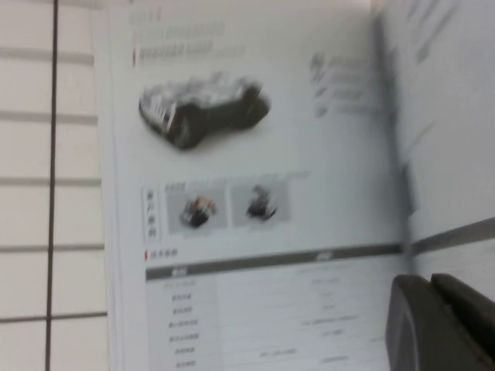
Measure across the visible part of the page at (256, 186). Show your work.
True size ≈ 21.5 cm
Opposite edges: (103, 195), (394, 178)
Apparent size = √((394 - 103)² + (195 - 178)²) = 291 px
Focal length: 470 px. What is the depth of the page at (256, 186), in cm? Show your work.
Distance = focal length × true size / apparent size = 470 × 21.5 / 291 = 34.7 cm
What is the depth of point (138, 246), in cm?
30.7
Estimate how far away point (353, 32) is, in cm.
37.7
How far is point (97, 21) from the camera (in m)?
0.335
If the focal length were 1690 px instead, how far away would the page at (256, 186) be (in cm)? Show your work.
Distance = focal length × true size / apparent size = 1690 × 21.5 / 291 = 124.9 cm
